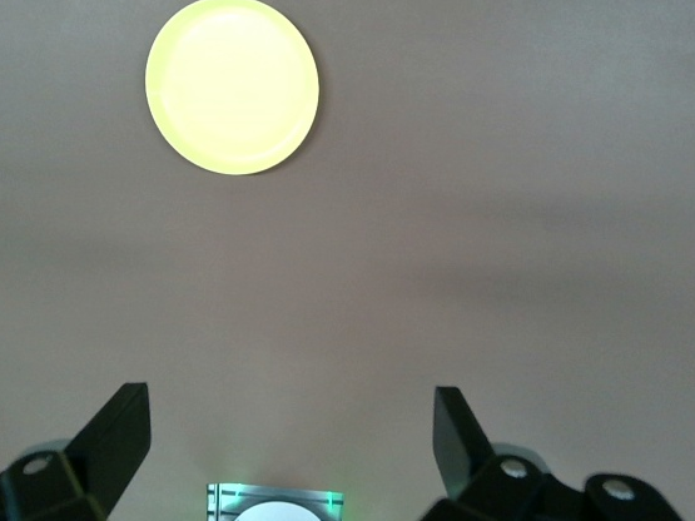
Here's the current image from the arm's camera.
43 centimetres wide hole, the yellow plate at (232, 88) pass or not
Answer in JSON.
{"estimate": true}

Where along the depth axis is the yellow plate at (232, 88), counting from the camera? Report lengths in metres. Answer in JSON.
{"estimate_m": 0.528}

